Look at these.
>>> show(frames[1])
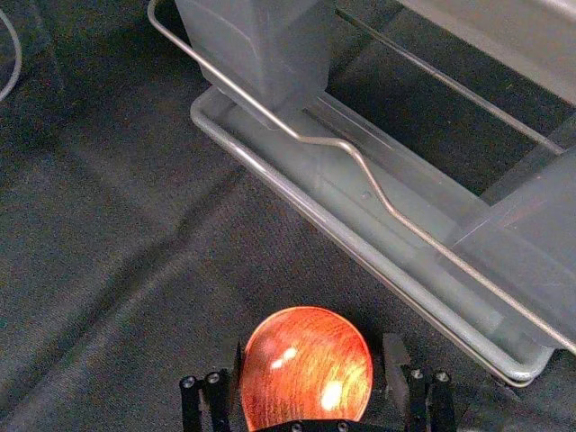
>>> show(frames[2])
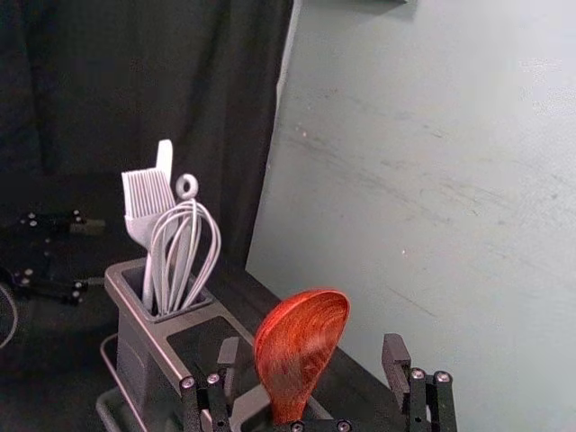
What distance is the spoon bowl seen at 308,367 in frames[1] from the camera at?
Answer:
168 millimeters
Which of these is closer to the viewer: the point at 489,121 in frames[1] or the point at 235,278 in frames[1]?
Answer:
the point at 235,278 in frames[1]
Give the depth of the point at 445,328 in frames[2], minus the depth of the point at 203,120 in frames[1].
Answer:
479 millimeters
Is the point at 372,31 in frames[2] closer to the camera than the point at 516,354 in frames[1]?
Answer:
no
